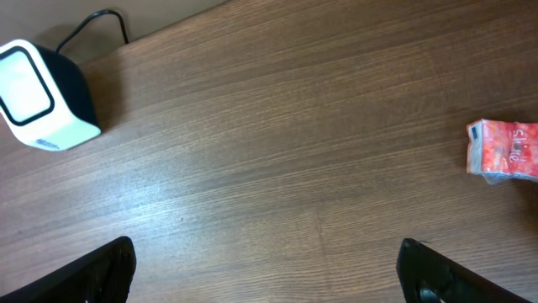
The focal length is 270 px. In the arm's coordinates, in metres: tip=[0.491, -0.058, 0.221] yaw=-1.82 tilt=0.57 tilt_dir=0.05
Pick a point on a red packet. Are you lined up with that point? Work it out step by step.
Red packet: at (503, 144)
Spot straight below the gripper: (303, 202)
Gap right in the picture ≈ 0.191 m
Gap up in the picture ≈ 0.060 m
Picture right, in the arm's axes = (cos(yaw), sin(yaw)) = (cos(-1.82), sin(-1.82)) = (-0.247, -0.969)
Picture up, in the arm's axes = (-sin(yaw), cos(yaw)) = (0.969, -0.247)
Move = gap right × picture right + gap up × picture up = 0.191 × (-0.247, -0.969) + 0.060 × (0.969, -0.247) = (0.011, -0.200) m
Target = tip + move = (0.491, -0.058) + (0.011, -0.200) = (0.502, -0.258) m
Length of the move = √(0.011² + (-0.200)²) = 0.200 m
Lined up (within 0.02 m)? 0.200 ≥ 0.02, so no
